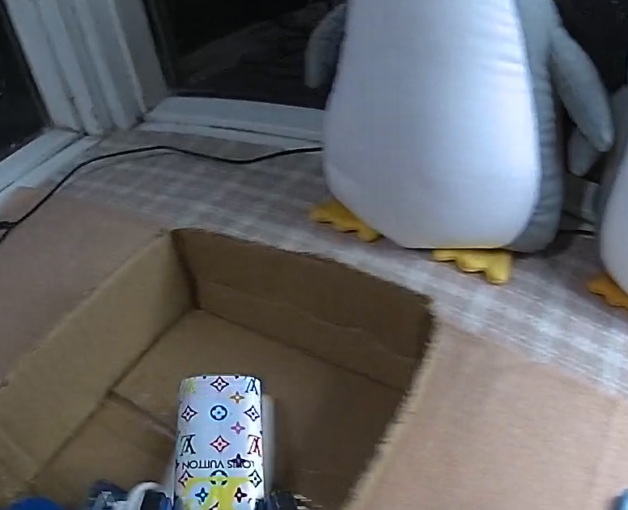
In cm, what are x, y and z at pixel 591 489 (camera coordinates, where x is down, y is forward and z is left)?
(10.6, 20.8, -14.8)

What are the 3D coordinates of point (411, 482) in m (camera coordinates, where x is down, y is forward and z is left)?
(0.104, 0.218, -0.050)

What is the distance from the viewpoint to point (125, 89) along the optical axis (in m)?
0.563

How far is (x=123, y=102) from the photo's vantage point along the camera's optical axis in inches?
22.46

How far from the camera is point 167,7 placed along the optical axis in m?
0.527

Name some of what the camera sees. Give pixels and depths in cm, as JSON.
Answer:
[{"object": "white monogram-patterned case", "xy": [219, 464], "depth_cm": 10.8}, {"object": "box", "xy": [296, 294], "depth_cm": 26.6}]

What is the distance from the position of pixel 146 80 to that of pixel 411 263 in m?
0.412

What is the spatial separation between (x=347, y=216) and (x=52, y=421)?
0.250 meters

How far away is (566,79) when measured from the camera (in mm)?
272

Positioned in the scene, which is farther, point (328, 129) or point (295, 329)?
point (328, 129)

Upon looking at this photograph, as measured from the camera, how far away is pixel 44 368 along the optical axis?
0.220m

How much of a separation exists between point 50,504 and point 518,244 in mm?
324

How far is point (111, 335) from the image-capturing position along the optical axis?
25.8cm

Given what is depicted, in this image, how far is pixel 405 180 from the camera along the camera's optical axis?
0.315 meters

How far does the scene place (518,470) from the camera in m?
0.219

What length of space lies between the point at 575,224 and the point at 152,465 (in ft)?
1.193

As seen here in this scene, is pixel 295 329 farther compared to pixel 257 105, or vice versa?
pixel 257 105

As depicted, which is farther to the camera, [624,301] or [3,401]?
[624,301]
